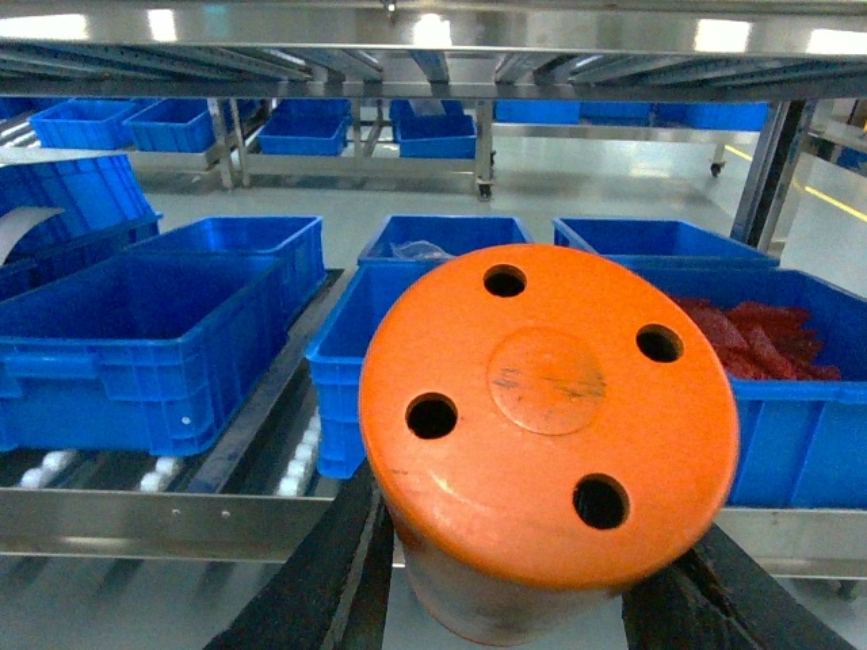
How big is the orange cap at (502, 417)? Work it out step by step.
Real size ≈ 4.5 cm
Edges: (361, 417), (736, 417)
Apparent size = 736 - 361 = 375 px
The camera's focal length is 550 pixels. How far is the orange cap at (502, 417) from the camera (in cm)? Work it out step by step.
Depth = focal length · real size / apparent size = 550 · 4.5 / 375 = 6.6 cm
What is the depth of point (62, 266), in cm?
107.9
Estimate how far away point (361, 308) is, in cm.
90.2
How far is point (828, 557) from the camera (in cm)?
63.3
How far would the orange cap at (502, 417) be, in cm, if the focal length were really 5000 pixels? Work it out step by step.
Depth = focal length · real size / apparent size = 5000 · 4.5 / 375 = 60.0 cm
